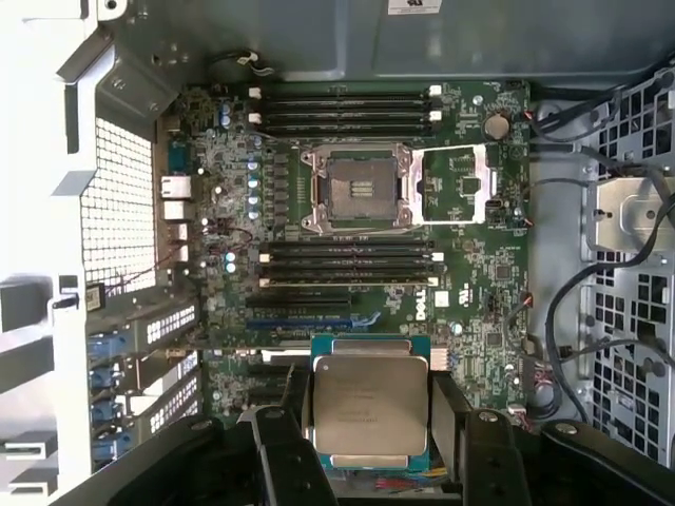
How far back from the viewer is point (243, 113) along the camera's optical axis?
0.355 metres

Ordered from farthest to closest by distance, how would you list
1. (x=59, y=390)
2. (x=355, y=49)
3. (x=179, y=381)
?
(x=179, y=381), (x=355, y=49), (x=59, y=390)

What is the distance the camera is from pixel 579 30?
270 mm

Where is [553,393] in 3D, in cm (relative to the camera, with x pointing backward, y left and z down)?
(-36.8, -19.1, 12.1)

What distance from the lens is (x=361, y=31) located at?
0.885 feet

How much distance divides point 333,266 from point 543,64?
0.765ft

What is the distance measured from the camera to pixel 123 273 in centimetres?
27.8

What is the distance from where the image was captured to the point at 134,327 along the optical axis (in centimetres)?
25.7

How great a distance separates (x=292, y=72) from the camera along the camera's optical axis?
34.2cm

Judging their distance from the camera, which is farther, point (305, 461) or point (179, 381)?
point (179, 381)

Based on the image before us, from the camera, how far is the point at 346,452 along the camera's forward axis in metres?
0.156

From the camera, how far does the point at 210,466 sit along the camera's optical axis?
98 mm

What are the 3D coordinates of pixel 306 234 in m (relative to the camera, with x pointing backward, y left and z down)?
(-0.360, 0.028, -0.020)

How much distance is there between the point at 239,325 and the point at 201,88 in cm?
20.7

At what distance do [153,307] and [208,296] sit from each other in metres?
0.070

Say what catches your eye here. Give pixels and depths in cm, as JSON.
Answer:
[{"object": "cpu", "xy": [369, 409], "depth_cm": 15.5}]

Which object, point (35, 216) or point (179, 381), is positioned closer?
point (179, 381)

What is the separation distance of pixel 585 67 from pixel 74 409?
43.0cm
